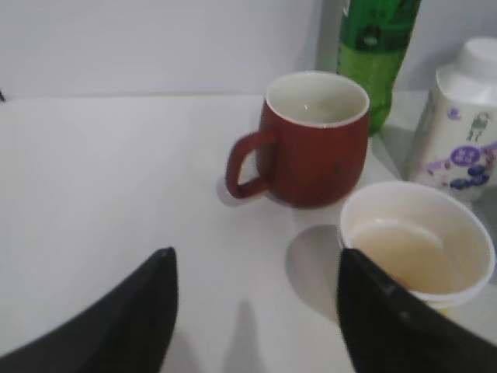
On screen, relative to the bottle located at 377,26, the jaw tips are lower.
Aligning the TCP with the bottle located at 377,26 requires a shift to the right.
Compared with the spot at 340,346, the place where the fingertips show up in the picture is higher.
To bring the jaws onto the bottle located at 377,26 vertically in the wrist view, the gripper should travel 75mm up.
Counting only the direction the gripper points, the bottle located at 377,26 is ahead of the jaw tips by 226mm.
